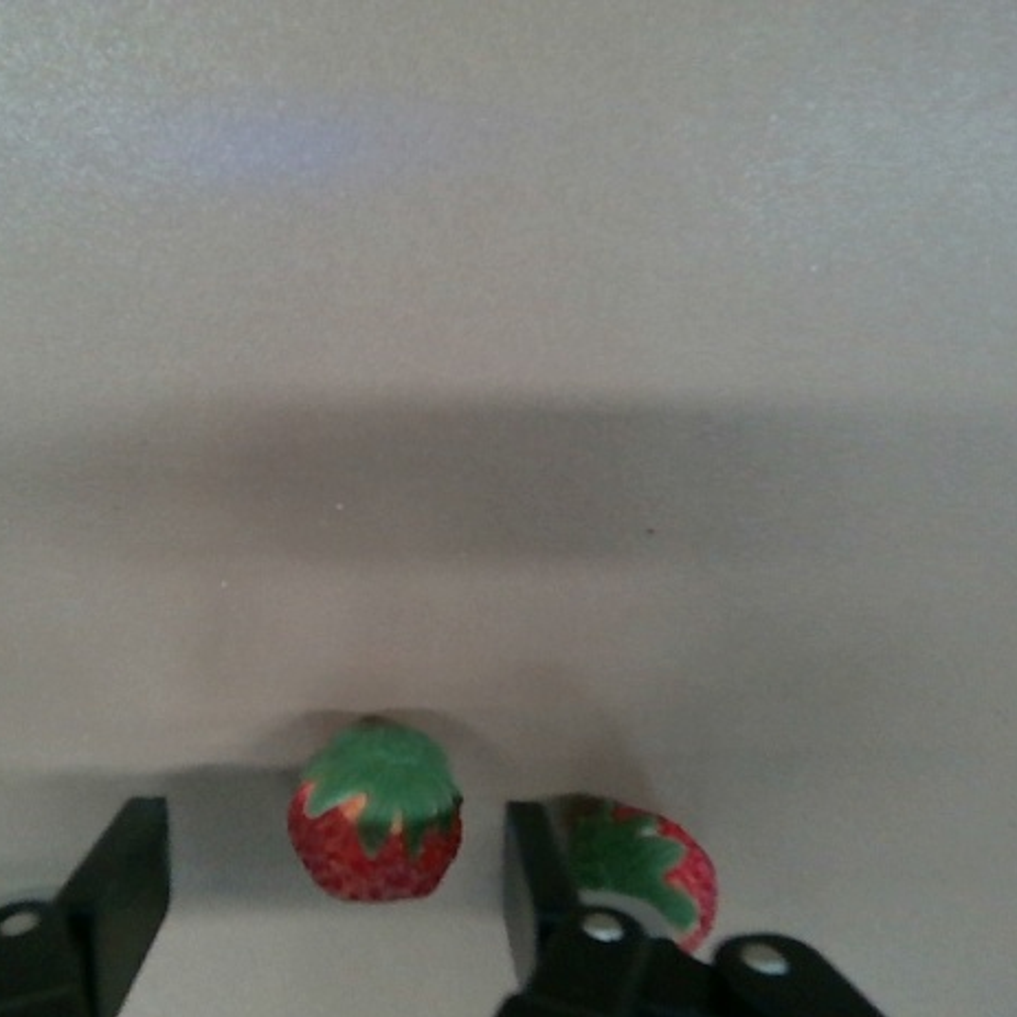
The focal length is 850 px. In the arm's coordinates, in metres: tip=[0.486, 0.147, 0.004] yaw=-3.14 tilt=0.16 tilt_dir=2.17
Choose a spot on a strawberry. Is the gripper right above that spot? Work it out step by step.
Strawberry: at (376, 807)
Spot straight below the gripper: (342, 840)
Error right in the picture ≈ 0.005 m
Error up in the picture ≈ 0.016 m
Picture right, in the arm's axes = (cos(yaw), sin(yaw)) = (cos(-3.14), sin(-3.14)) = (-1.000, -0.002)
Picture up, in the arm's axes = (-sin(yaw), cos(yaw)) = (0.002, -1.000)
Move = error right × picture right + error up × picture up = 0.005 × (-1.000, -0.002) + 0.016 × (0.002, -1.000) = (-0.005, -0.016) m
New position = tip + move = (0.486, 0.147) + (-0.005, -0.016) = (0.481, 0.131) m
Length of the move = √((-0.005)² + (-0.016)²) = 0.017 m
Lined up (within 0.02 m)? 0.017 < 0.02, so yes
